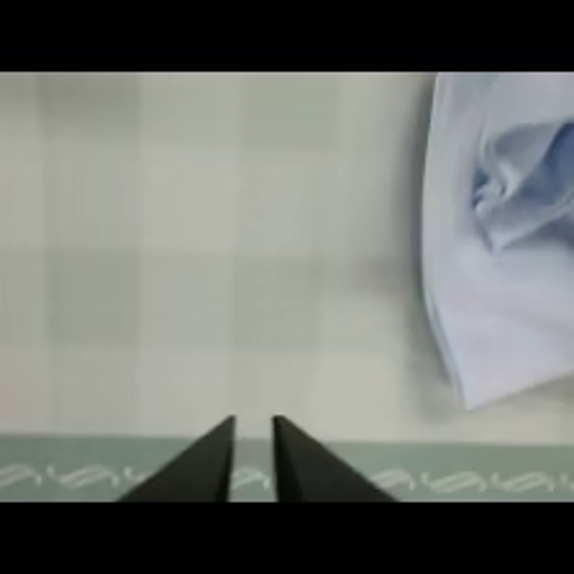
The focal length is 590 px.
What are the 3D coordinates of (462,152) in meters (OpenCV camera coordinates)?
(0.094, -0.073, 0.258)

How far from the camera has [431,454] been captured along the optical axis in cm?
29.5

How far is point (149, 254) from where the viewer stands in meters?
0.260

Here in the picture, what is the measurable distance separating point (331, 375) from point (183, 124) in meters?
0.133

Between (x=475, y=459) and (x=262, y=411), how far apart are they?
112mm

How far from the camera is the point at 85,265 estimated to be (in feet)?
0.851

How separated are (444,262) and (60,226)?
0.172 metres

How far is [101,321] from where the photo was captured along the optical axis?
0.266m

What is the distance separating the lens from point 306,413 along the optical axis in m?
0.285

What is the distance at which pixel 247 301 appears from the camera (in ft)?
0.883

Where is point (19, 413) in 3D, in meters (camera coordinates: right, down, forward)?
(-0.108, 0.044, 0.275)

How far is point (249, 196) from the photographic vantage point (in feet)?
0.844

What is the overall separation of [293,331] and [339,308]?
2.4 centimetres

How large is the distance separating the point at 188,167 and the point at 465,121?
0.397 ft

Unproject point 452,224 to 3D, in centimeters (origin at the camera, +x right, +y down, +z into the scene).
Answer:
(9.2, -4.3, 26.7)

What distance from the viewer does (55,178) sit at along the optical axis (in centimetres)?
24.9

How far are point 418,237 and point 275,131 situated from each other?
0.080 m

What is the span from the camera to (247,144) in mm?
252
